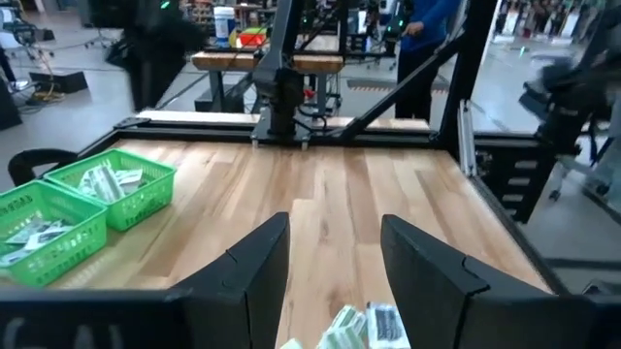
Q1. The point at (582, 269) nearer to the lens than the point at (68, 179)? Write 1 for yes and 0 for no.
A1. 0

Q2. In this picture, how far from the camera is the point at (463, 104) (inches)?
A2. 24.3 inches.

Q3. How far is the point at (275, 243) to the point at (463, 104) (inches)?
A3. 25.2 inches.

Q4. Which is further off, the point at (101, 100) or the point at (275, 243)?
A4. The point at (101, 100).

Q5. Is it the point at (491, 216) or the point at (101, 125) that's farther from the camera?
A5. The point at (101, 125).

